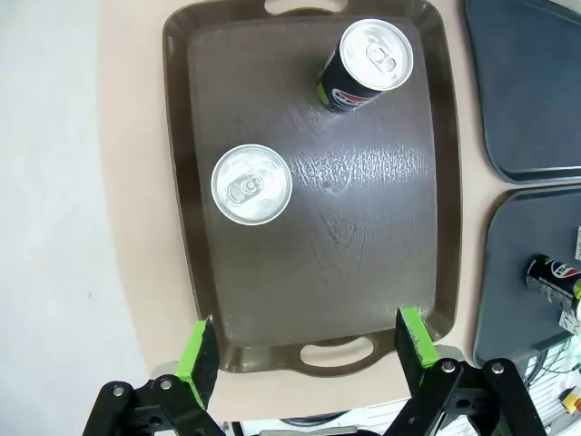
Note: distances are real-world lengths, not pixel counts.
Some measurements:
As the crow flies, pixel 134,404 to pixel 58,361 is 41.8 centimeters.
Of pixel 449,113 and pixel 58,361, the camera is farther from pixel 58,361.
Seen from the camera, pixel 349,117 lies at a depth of 31.7 centimeters.
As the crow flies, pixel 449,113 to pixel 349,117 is 11.0 centimeters.
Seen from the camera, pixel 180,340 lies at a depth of 36.0 centimeters.
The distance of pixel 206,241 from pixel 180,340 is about 13.1 centimeters.
